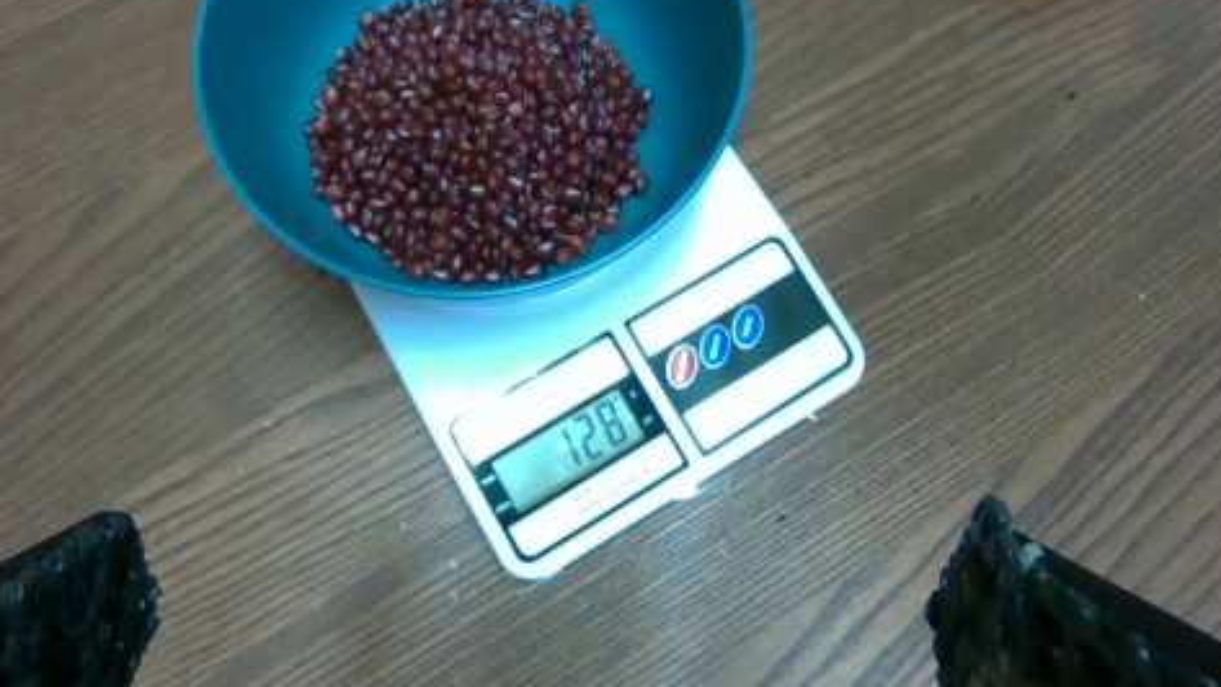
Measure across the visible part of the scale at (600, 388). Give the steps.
Actual span: about 15.2 cm
Opposite edges: (434, 442), (798, 246)
Span in the image = sqrt((798 - 434)^2 + (442 - 246)^2) = 413 px
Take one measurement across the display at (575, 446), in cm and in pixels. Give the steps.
Actual span: about 5.1 cm
Opposite edges: (506, 487), (630, 414)
Span in the image = sqrt((630 - 506)^2 + (487 - 414)^2) = 144 px
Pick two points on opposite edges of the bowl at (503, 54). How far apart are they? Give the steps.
Actual span: about 16.7 cm
Opposite edges: (197, 54), (749, 54)
Span in the image = 749 - 197 = 552 px
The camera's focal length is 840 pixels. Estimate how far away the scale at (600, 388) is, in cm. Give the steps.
Distance = focal length * actual span / span in the image = 840 * 15.2 / 413 = 30.9 cm
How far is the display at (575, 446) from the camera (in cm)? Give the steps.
Distance = focal length * actual span / span in the image = 840 * 5.1 / 144 = 29.8 cm
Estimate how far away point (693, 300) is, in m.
0.311
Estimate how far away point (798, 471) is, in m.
0.311
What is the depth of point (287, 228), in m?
0.246
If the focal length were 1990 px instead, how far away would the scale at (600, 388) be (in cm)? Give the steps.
Distance = focal length * actual span / span in the image = 1990 * 15.2 / 413 = 73.2 cm
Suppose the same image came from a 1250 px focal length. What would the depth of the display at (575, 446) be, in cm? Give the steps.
Distance = focal length * actual span / span in the image = 1250 * 5.1 / 144 = 44.3 cm
